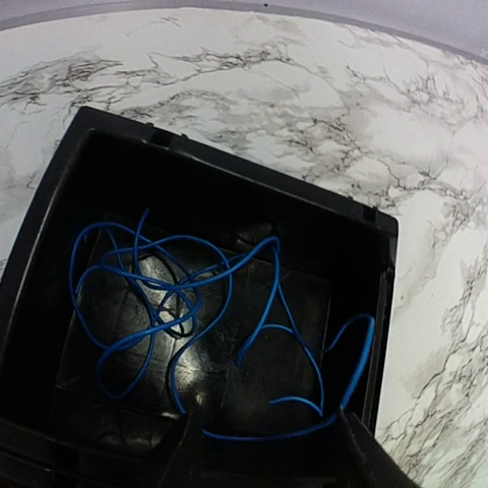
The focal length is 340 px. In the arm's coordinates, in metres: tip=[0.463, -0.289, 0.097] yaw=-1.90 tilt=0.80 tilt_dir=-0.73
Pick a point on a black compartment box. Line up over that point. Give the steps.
Black compartment box: pixel (82, 192)
Where the gripper would land: (208, 395)
Offset right in the picture ≈ -0.064 m
Offset up in the picture ≈ 0.082 m
Picture right, in the arm's axes = (cos(yaw), sin(yaw)) = (cos(-1.90), sin(-1.90)) = (-0.323, -0.946)
Picture up, in the arm's axes = (-sin(yaw), cos(yaw)) = (0.946, -0.323)
Move = offset right · picture right + offset up · picture up = -0.064 · (-0.323, -0.946) + 0.082 · (0.946, -0.323) = (0.098, 0.034) m
New position = tip + move = (0.463, -0.289) + (0.098, 0.034) = (0.561, -0.255) m
Length of the move = √(0.098² + 0.034²) = 0.104 m
Lined up before the move (within 0.02 m)? 0.104 ≥ 0.02, so no
